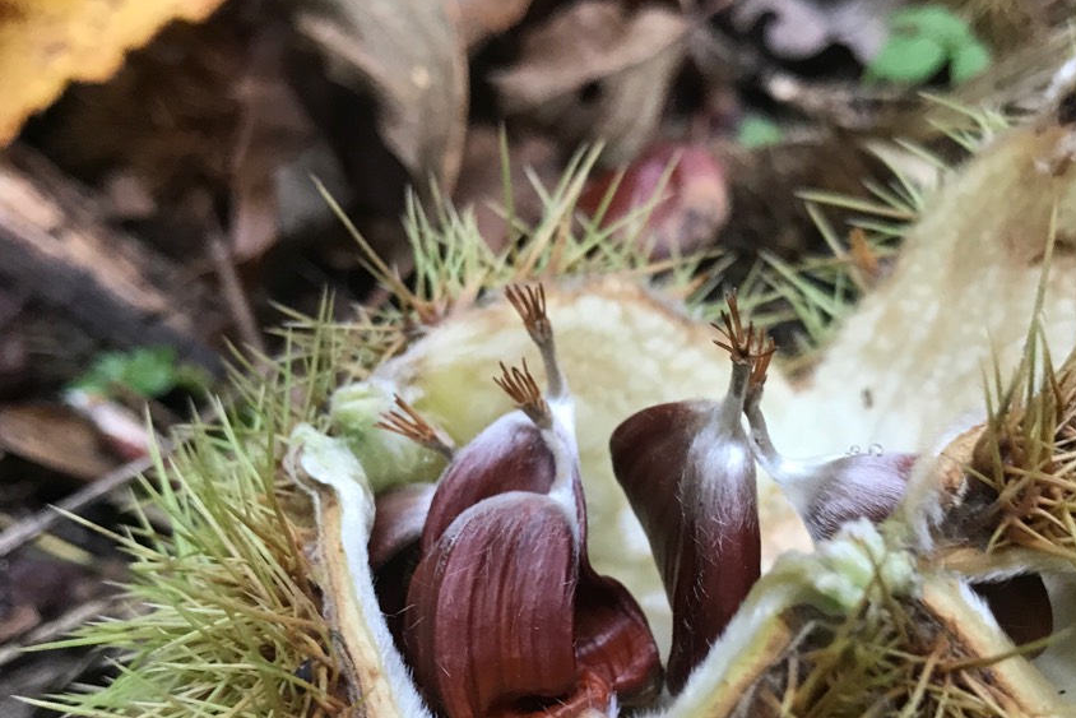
1. Check if the surface at (1042, 246) is closer to camera than the small green plant at (140, 375). (Y/N)
Y.
2. the curled dry leaf at (597, 74) further than 15 centimetres from cam
(Y/N)
Y.
3. What distance is the surface at (431, 610) from the camera at? In centimeters, please.
About 13.0 centimetres.
4. Estimate the distance between the camera and the surface at (75, 347). In centimeters, please.
About 17.7 centimetres.
